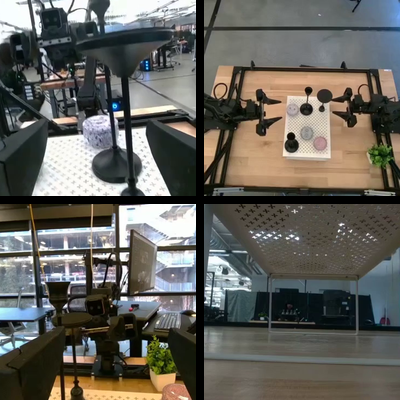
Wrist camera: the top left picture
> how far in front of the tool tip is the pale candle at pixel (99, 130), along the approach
Roughly 14.7 cm.
